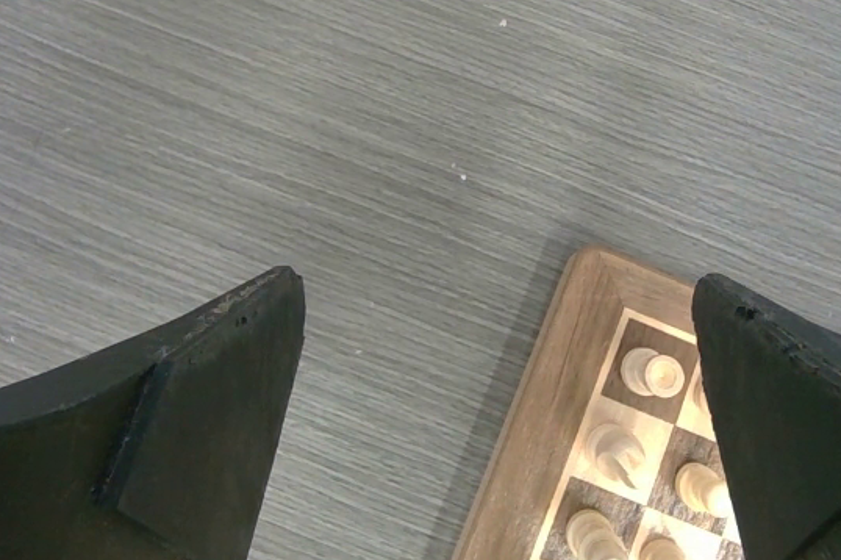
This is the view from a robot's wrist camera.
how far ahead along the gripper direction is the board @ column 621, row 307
Projected onto the approach axis, the distance from the fingertips to the board @ column 621, row 307 comes to 2.1 inches.
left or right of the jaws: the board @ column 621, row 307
From the hand's current position, the board @ column 621, row 307 is to the right.
